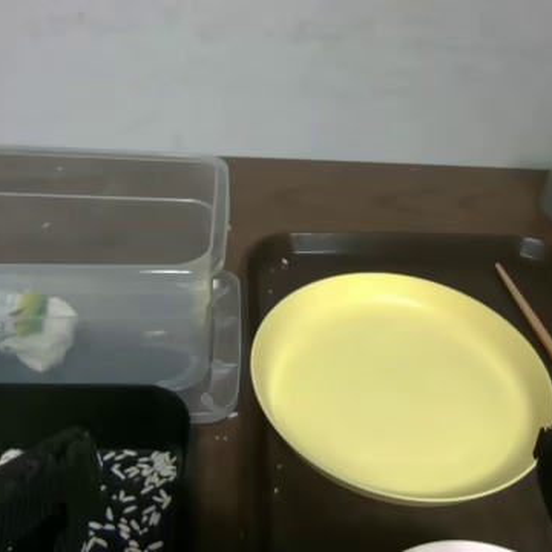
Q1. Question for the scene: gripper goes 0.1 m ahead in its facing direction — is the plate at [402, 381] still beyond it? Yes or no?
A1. yes

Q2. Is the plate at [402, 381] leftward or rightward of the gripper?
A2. right

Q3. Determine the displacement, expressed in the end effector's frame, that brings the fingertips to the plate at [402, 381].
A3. 0.057 m to the right; 0.129 m down; 0.187 m forward

